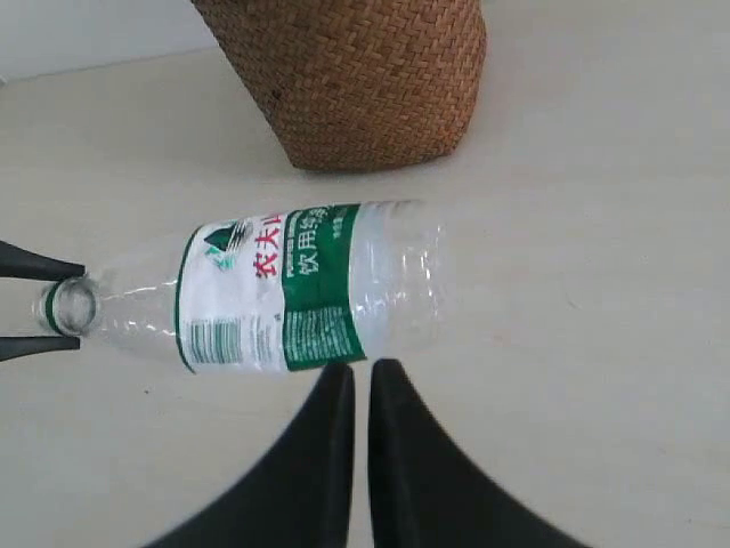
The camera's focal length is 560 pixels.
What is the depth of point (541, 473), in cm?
30.8
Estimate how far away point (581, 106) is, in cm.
45.5
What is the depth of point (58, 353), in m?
0.513
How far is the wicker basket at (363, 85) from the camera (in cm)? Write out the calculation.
Actual size: about 18.6 cm
Edges: (245, 85), (478, 85)
Size in pixels = 478 - 245 = 233 px
Distance from the camera = focal length * actual size / size in pixels = 560 * 18.6 / 233 = 44.7 cm
